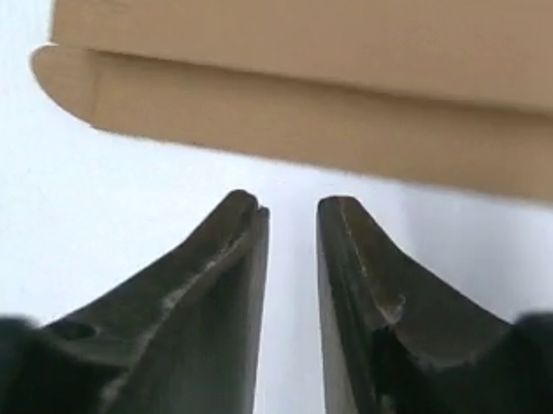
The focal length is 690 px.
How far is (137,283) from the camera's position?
0.095 metres

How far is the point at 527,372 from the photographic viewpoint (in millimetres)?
33

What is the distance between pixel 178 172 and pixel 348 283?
0.158m

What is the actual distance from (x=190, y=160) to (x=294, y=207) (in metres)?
0.041

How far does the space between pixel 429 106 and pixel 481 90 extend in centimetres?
3.4

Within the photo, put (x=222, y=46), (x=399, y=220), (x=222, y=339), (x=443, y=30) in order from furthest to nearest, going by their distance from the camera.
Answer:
(x=399, y=220), (x=222, y=46), (x=443, y=30), (x=222, y=339)

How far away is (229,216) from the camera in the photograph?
12.5cm

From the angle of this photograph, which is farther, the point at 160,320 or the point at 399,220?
the point at 399,220

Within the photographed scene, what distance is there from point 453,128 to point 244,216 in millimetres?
108

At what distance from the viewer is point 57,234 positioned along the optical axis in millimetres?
265

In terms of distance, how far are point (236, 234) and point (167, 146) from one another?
5.36 inches

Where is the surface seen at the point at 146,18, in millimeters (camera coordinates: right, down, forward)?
(-39, -57, 204)

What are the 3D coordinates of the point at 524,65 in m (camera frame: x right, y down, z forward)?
(0.064, -0.036, 0.173)

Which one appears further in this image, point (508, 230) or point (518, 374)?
point (508, 230)

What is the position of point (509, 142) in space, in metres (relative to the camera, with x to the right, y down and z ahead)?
(0.071, -0.019, 0.206)

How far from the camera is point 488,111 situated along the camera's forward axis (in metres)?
0.206

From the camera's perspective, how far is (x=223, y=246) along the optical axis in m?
0.108

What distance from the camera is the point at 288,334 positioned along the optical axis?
0.242 m

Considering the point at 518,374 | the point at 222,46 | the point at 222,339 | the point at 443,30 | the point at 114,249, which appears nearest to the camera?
the point at 518,374

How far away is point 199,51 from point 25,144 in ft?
0.322

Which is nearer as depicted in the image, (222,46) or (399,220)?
(222,46)

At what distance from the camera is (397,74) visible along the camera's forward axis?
18.3 centimetres

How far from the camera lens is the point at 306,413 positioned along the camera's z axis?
24.5cm
